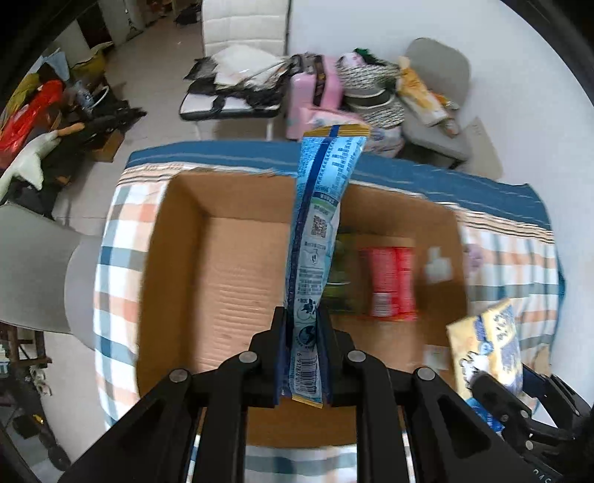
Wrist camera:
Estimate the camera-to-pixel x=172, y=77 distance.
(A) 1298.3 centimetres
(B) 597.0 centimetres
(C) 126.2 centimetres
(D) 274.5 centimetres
C

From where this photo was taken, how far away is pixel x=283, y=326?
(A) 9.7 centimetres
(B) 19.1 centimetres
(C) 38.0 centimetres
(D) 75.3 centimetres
A

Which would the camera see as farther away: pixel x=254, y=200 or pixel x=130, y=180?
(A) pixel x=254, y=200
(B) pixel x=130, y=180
B

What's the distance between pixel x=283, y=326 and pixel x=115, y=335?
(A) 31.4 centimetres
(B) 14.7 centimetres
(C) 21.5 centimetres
A

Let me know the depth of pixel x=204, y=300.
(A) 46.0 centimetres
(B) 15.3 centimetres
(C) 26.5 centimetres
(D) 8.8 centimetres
C

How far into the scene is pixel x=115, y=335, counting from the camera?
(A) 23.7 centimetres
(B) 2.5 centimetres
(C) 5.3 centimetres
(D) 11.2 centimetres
A

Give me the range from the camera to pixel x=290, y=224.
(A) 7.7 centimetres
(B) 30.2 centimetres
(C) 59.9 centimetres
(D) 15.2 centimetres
B

